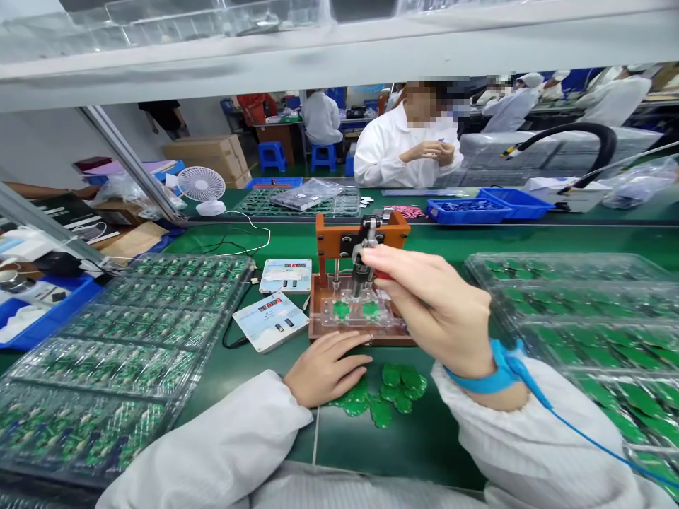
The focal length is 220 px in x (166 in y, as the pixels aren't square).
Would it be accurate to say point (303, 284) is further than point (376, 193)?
No

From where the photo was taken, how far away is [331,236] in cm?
30.1

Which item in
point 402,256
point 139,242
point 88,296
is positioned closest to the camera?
point 402,256

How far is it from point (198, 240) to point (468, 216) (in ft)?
3.392

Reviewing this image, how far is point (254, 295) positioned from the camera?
20.15 inches

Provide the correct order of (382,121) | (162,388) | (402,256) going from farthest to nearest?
(382,121) → (162,388) → (402,256)

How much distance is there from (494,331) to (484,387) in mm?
362

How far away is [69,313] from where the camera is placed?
418mm

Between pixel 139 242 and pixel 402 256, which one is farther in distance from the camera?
pixel 139 242

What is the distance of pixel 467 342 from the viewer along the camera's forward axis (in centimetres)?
17.1

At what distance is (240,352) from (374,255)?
400 millimetres

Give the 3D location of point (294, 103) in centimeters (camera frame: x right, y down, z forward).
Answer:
(-67.3, -299.1, 322.0)

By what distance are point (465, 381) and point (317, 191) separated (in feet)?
3.085

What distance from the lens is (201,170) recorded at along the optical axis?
0.706 metres

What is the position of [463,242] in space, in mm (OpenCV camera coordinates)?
(507, -67, 1001)

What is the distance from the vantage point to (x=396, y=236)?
1.015 feet

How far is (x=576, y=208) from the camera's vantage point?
859 mm

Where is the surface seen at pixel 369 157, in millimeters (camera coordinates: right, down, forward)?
(123, -551, 971)

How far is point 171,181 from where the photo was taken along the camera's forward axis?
0.905 metres

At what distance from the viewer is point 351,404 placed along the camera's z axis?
0.334 metres

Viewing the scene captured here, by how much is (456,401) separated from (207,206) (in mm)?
950

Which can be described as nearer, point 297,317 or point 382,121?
point 297,317

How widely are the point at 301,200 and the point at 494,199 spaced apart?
2.239 feet
